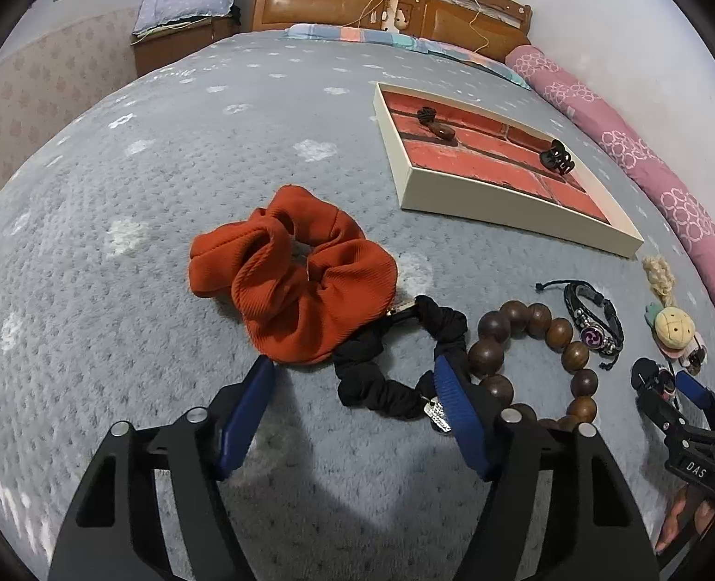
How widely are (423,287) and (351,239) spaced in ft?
0.172

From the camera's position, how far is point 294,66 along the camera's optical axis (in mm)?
470

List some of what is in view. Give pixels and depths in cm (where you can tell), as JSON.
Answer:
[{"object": "small metal tag", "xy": [439, 414]}, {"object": "wooden bead bracelet", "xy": [538, 358]}, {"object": "black scrunchie", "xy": [390, 363], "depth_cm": 13.2}, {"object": "grey bedspread", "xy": [122, 317], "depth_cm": 11.5}, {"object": "orange scrunchie", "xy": [293, 280], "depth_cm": 11.5}]

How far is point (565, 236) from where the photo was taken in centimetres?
21.3

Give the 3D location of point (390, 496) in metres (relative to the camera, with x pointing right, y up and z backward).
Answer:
(0.014, -0.085, -0.095)

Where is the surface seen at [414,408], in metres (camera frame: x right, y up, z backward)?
(0.024, -0.048, -0.109)

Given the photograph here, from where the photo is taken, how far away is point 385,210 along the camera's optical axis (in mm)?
195

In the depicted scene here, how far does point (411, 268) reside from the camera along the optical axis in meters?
0.168

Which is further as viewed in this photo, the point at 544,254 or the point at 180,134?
the point at 180,134

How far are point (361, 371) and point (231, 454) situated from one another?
61mm

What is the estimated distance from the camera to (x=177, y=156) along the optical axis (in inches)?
8.11

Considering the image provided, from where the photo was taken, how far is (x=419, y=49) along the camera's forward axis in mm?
984

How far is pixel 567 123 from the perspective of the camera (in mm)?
713

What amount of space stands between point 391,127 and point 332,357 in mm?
194

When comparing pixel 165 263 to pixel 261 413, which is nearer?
pixel 261 413

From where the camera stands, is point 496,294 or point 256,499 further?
point 496,294

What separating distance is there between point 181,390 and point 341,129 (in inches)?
10.88

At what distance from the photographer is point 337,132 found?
26.1cm
